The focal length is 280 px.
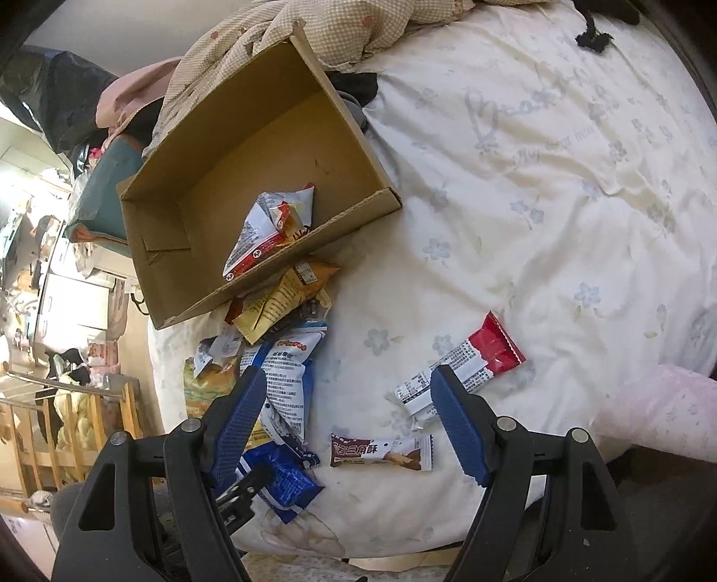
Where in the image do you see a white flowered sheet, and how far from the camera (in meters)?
(559, 201), 0.163 meters

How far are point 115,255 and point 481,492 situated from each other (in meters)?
1.16

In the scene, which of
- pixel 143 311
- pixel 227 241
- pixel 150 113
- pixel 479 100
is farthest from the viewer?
pixel 143 311

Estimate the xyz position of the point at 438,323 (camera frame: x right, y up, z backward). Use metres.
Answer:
(0.070, -0.020, -0.207)

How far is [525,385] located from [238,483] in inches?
9.42

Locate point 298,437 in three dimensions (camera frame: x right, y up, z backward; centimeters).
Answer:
(-4.1, -11.9, -21.1)

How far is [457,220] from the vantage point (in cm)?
21.2

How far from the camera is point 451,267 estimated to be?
0.686 feet

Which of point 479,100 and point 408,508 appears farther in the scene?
point 479,100

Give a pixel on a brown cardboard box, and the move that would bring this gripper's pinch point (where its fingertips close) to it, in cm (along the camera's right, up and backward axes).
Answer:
[251,148], offset (-12.0, 22.2, -16.3)

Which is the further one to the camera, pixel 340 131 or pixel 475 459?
pixel 340 131

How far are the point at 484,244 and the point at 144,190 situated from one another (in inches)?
15.23

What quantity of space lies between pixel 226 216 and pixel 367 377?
0.852 ft

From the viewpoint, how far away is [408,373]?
0.684 feet

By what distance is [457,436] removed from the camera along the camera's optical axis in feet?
0.27

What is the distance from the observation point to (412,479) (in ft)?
0.59

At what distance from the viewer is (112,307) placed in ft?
6.53

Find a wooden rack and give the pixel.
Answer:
(67,425)

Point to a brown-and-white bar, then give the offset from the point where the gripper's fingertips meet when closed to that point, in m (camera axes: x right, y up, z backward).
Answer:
(381, 452), offset (0.025, -0.081, -0.056)

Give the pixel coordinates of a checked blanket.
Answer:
(340, 27)

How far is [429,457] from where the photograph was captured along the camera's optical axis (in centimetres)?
17.5

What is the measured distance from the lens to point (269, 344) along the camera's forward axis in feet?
0.81

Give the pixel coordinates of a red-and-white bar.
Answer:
(461, 371)
